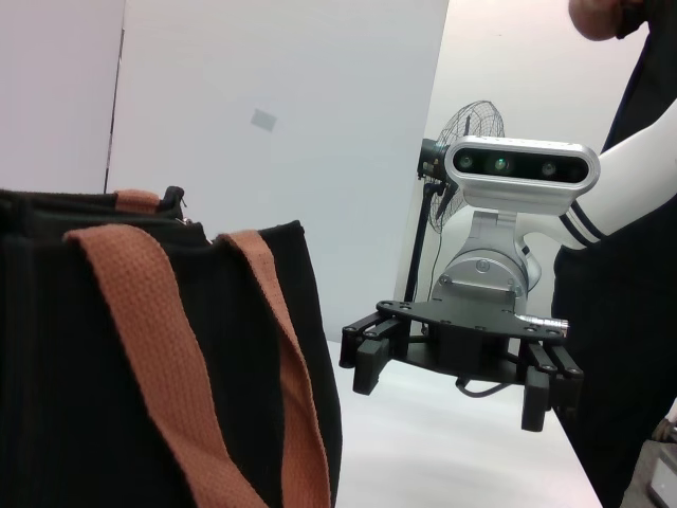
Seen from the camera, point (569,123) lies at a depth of two thousand six hundred one millimetres.
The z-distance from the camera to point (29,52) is six hundred ninety-one millimetres.
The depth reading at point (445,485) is five hundred forty millimetres.
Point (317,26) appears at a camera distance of eight hundred eight millimetres.
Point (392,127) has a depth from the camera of eight hundred fifteen millimetres.
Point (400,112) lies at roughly eight hundred eleven millimetres from the camera.
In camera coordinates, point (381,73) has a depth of eight hundred six millimetres.
